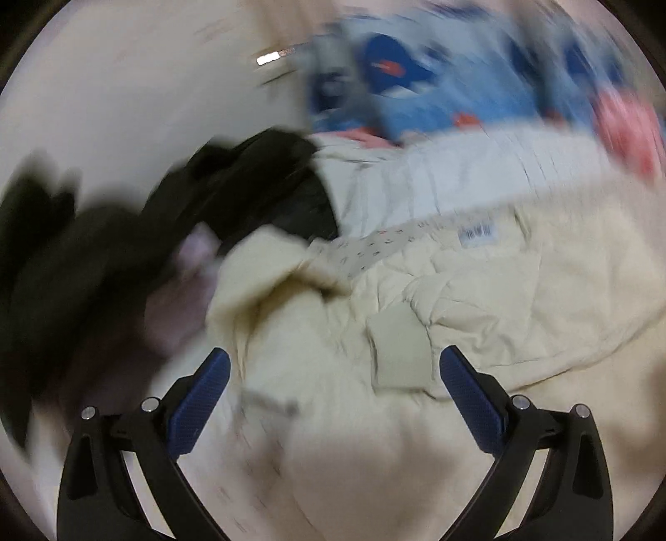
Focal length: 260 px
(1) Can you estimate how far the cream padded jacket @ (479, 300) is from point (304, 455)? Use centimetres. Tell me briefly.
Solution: The actual distance between point (304, 455) and the cream padded jacket @ (479, 300) is close to 23.8 centimetres.
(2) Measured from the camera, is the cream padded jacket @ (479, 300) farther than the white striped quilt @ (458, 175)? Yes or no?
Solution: No
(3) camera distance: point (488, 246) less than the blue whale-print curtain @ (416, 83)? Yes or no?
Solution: Yes
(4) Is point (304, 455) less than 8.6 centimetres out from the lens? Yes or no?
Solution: No
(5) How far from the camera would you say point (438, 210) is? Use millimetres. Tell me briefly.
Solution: From the viewpoint of this photo, point (438, 210) is 458 millimetres away.
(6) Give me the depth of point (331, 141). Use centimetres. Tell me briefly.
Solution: Point (331, 141) sits 65.5 centimetres from the camera.
